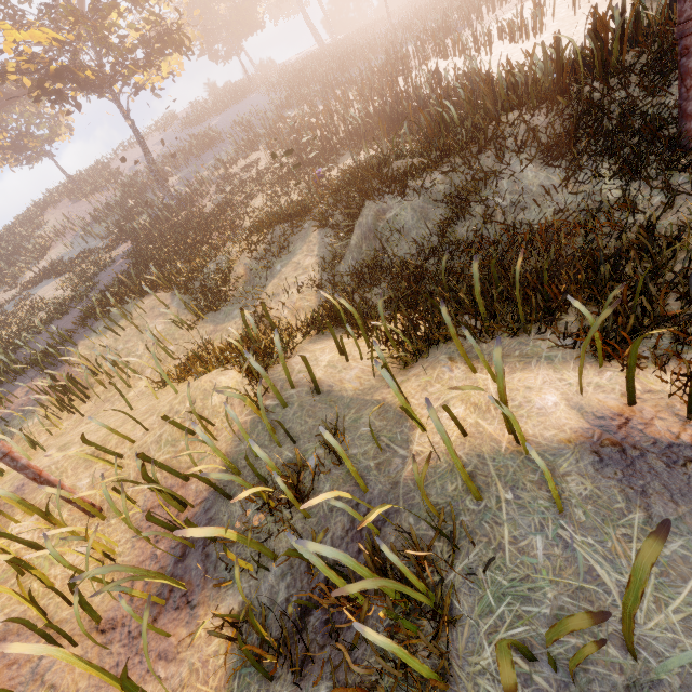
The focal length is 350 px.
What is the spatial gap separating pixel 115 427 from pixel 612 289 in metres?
8.13

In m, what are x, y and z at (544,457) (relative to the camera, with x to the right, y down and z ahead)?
(1.58, 0.89, 2.76)

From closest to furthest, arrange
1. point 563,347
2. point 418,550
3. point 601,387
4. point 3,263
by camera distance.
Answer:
point 418,550
point 601,387
point 563,347
point 3,263

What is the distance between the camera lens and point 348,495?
278cm

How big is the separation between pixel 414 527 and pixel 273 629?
4.91 ft

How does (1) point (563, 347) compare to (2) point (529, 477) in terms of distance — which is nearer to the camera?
(2) point (529, 477)

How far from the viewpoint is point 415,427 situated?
3.88 m

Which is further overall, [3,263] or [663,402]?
[3,263]

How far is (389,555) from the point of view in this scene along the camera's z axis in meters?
2.30

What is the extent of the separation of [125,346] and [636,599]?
12.6 m

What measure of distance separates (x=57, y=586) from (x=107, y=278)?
16.1 metres

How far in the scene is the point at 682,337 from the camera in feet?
10.0

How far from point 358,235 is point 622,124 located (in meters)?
5.04

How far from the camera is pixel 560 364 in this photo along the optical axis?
11.2 feet

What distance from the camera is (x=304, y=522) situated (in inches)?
136

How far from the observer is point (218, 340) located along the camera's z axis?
9.27 m

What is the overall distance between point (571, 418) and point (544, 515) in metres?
0.89

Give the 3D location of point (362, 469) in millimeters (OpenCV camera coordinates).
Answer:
(180, 1330, 3717)

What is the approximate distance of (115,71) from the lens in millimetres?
15953

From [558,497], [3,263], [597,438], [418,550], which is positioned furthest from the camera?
[3,263]

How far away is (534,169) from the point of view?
6.11 meters

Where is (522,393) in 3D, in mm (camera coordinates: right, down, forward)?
(1709, 455, 3346)

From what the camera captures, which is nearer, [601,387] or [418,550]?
[418,550]
